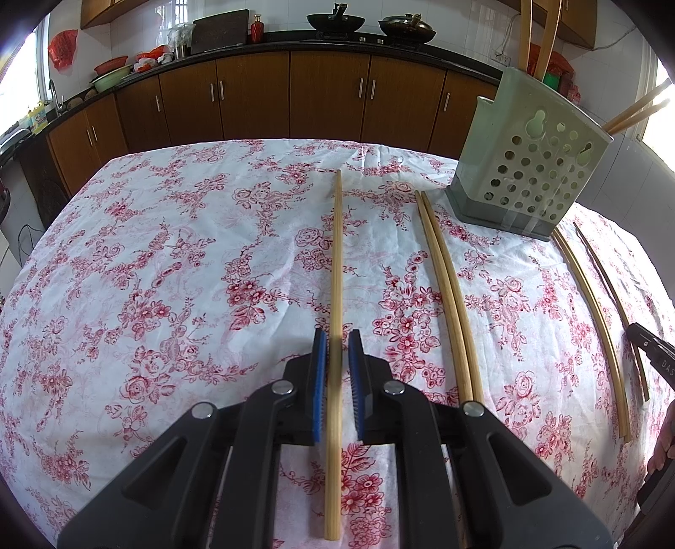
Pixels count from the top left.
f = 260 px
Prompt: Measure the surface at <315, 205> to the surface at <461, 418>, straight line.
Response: about 180 mm

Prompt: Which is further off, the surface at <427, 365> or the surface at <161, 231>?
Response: the surface at <161, 231>

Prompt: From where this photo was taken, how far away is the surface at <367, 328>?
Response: about 139 mm

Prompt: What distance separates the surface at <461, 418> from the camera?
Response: about 60 mm

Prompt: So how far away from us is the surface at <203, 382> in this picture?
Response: about 111 mm

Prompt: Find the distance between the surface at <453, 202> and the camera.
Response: about 223 mm

